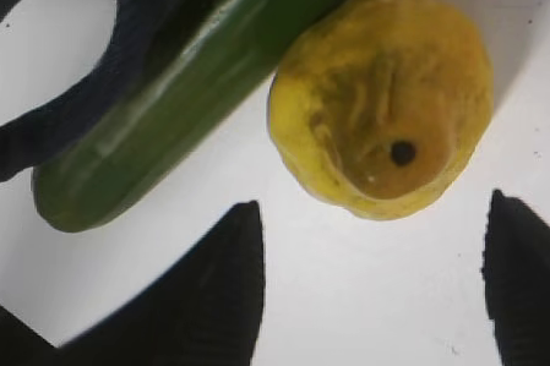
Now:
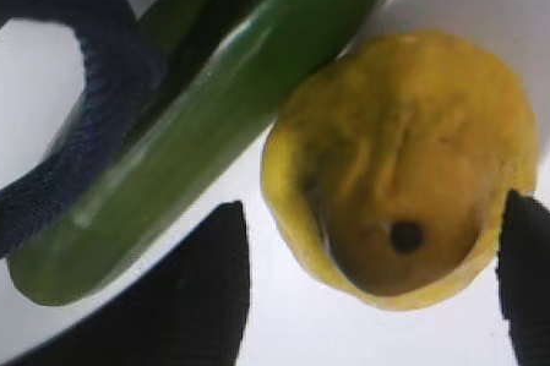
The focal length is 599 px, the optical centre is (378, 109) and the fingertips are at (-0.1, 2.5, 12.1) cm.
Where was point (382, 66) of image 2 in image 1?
[368, 23]
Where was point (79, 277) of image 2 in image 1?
[92, 207]
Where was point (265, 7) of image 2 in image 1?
out of view
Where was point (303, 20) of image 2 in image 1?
out of view
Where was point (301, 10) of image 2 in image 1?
out of view
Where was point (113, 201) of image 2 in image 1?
[133, 133]
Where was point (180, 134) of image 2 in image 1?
[195, 73]
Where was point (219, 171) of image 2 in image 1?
[228, 111]
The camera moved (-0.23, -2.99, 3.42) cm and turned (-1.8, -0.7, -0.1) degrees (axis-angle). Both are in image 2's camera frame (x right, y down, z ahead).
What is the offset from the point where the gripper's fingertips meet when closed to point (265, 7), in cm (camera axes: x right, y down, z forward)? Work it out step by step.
Match in image 1: out of view, so can't triangulate
Depth by eye ≈ 14.8 cm
Right of the camera = (x - centre x) × depth / focal length = (265 - 378) × 14.8 / 599 = -2.8 cm
Down from the camera = (y - centre y) × depth / focal length = (7 - 109) × 14.8 / 599 = -2.5 cm
Offset = (right, down, depth) - fingertips = (-2.8, -2.5, 14.8) - (-0.1, 2.5, 12.1) = (-2.7, -5.0, 2.7) cm
Between the fingers? no
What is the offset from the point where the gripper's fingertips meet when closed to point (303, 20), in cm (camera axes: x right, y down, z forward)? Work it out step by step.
Match in image 1: out of view, so can't triangulate
Depth by eye ≈ 15.1 cm
Right of the camera = (x - centre x) × depth / focal length = (303 - 378) × 15.1 / 599 = -1.9 cm
Down from the camera = (y - centre y) × depth / focal length = (20 - 109) × 15.1 / 599 = -2.2 cm
Offset = (right, down, depth) - fingertips = (-1.9, -2.2, 15.1) - (-0.1, 2.5, 12.1) = (-1.8, -4.7, 3.0) cm
Between the fingers? no
